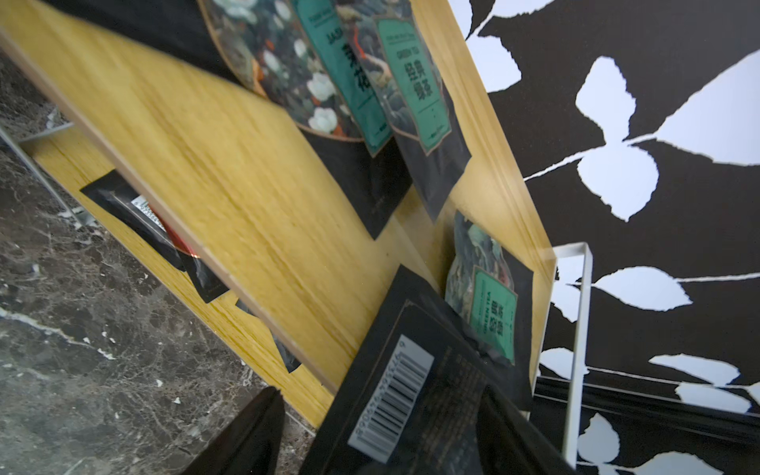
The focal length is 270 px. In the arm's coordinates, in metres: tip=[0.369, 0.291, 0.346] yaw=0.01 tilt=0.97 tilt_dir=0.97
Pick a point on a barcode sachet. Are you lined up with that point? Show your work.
Barcode sachet: at (427, 362)
Where the gripper would land, going straight down: (378, 396)
Offset right in the picture ≈ 0.012 m
Offset up in the picture ≈ 0.010 m
Picture right, in the arm's axes = (cos(yaw), sin(yaw)) = (cos(0.01), sin(0.01)) = (1.000, 0.010)
Picture up, in the arm's axes = (-sin(yaw), cos(yaw)) = (-0.010, 1.000)
Move = offset right * picture right + offset up * picture up = 0.012 * (1.000, 0.010) + 0.010 * (-0.010, 1.000) = (0.012, 0.010) m
Goal = tip + move = (0.369, 0.291) + (0.012, 0.010) = (0.381, 0.301) m
Distance to move = sqrt(0.012^2 + 0.010^2) = 0.016 m
Lined up (within 0.02 m)? 0.016 < 0.02, so yes
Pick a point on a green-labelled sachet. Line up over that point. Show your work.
Green-labelled sachet: at (492, 306)
Where the gripper would land, going straight down: (378, 396)
Offset right in the picture ≈ 0.066 m
Offset up in the picture ≈ 0.031 m
Picture right, in the arm's axes = (cos(yaw), sin(yaw)) = (cos(0.01), sin(0.01)) = (1.000, 0.010)
Picture up, in the arm's axes = (-sin(yaw), cos(yaw)) = (-0.010, 1.000)
Move = offset right * picture right + offset up * picture up = 0.066 * (1.000, 0.010) + 0.031 * (-0.010, 1.000) = (0.066, 0.032) m
Goal = tip + move = (0.369, 0.291) + (0.066, 0.032) = (0.435, 0.323) m
Distance to move = sqrt(0.066^2 + 0.032^2) = 0.073 m
Lined up before moving (within 0.02 m)? 0.073 >= 0.02, so no
